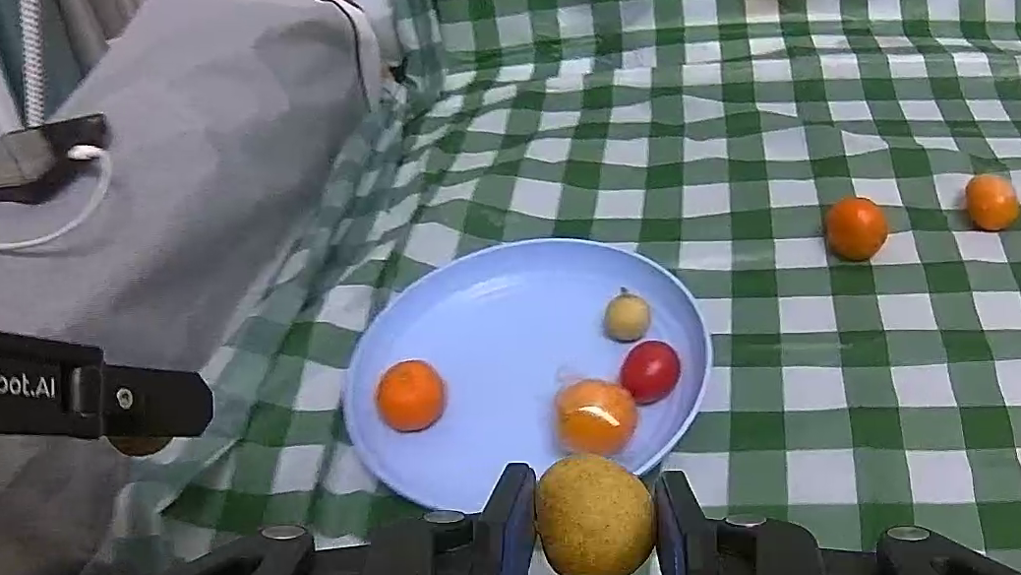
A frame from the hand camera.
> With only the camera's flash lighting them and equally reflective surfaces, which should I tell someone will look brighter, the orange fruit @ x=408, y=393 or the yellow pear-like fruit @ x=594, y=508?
The yellow pear-like fruit.
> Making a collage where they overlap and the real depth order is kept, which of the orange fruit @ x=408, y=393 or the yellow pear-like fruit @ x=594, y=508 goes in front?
The yellow pear-like fruit.
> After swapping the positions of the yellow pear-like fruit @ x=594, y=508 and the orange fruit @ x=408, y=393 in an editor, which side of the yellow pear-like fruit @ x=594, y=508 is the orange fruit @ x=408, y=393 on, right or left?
Right.
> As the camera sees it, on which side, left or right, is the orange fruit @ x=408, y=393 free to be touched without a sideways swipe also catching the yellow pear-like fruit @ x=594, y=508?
Left.
